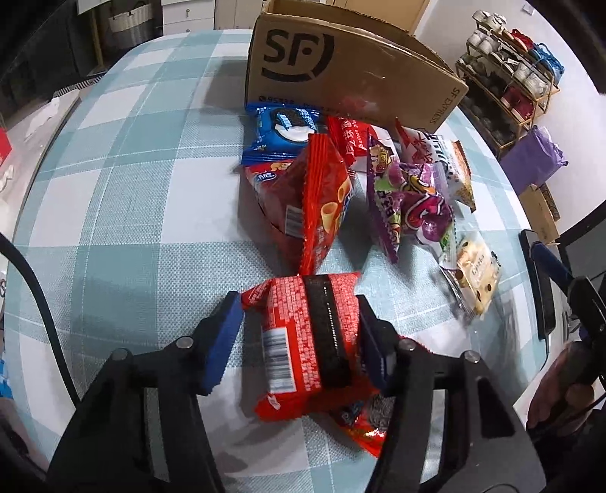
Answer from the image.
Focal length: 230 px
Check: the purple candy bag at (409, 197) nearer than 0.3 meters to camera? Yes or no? Yes
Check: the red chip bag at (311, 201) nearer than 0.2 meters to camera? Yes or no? Yes
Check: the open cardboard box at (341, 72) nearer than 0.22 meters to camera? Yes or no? Yes
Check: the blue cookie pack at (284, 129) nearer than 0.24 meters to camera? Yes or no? Yes
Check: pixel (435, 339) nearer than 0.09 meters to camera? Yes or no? No
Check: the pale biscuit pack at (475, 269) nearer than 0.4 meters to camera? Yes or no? Yes
